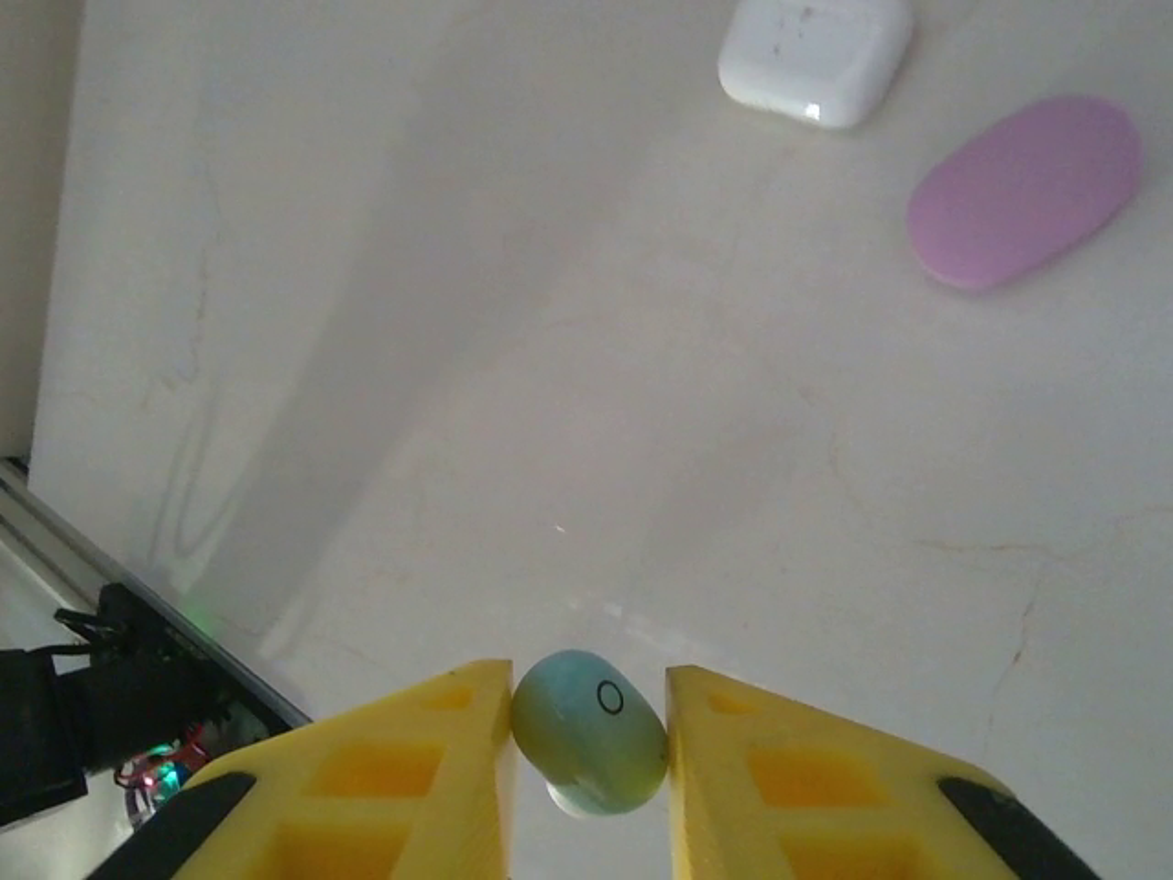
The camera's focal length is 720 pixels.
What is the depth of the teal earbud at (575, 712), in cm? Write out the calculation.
Real span ≈ 2.0 cm
Endpoints: (541, 660), (638, 807)
Span in the image = √((638 − 541)² + (807 − 660)²) = 176 px
Distance = focal length × real span ÷ span in the image = 720 × 2.0 ÷ 176 = 8.2 cm
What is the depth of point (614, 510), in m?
0.298
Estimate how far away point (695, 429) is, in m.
0.278
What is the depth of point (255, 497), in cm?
42.3
